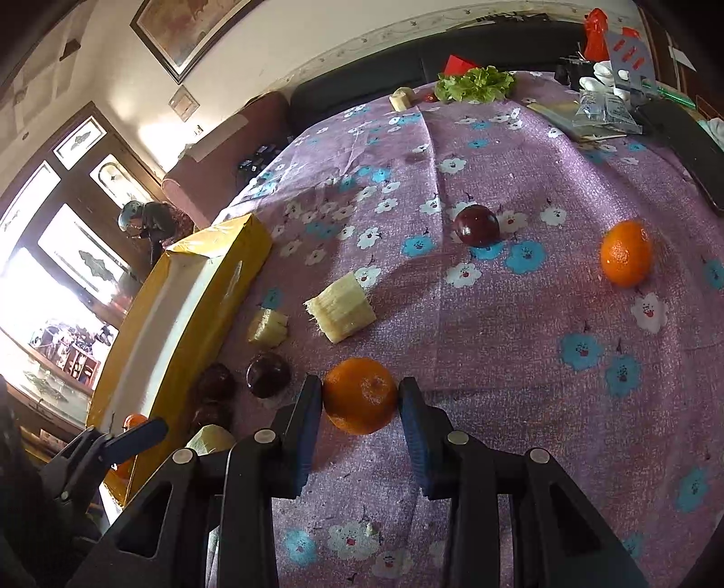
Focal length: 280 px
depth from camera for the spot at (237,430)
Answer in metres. 0.164
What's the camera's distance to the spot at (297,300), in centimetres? 20.7
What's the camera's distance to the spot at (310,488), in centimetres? 12.1
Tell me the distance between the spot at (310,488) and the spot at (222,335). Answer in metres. 0.153
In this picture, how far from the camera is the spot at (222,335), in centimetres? 22.0
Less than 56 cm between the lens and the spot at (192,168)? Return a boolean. False
